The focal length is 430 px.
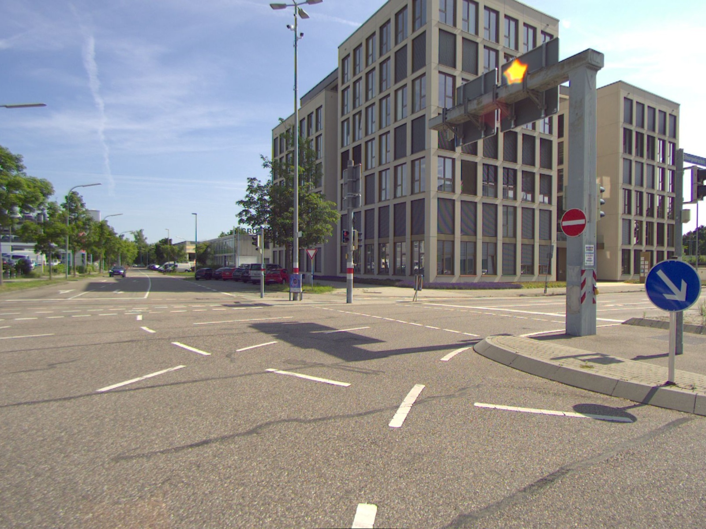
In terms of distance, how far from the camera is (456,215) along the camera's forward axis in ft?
126

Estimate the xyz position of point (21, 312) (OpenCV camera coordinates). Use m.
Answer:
(-9.79, 1.36, 13.07)

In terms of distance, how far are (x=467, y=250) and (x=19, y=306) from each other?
33.0 m

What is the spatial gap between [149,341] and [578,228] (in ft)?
28.8

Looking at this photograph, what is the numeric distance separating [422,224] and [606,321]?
2686cm

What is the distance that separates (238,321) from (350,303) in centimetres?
738

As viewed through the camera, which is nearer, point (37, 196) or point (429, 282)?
point (37, 196)

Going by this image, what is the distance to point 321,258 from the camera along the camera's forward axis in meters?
54.9

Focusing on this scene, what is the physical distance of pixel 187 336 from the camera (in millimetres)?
8477

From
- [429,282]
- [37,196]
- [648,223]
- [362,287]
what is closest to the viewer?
[37,196]

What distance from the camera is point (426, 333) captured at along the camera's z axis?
8.92 meters

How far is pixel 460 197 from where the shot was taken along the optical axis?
38.9m

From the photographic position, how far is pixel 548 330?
9400mm

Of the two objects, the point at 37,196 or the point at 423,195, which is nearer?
the point at 37,196

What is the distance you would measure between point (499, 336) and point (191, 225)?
192 feet

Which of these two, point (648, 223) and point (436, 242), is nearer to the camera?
point (436, 242)

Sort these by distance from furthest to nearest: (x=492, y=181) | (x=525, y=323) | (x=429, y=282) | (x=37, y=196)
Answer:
(x=492, y=181), (x=429, y=282), (x=37, y=196), (x=525, y=323)

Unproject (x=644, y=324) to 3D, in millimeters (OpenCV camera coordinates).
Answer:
(7172, 1419, 10501)

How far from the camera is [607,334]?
8882mm

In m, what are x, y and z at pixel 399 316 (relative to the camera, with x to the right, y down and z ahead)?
(1.32, 1.40, 12.11)

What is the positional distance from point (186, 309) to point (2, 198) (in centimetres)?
1619

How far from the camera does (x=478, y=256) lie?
3988cm

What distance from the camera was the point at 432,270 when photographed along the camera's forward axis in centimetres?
3719
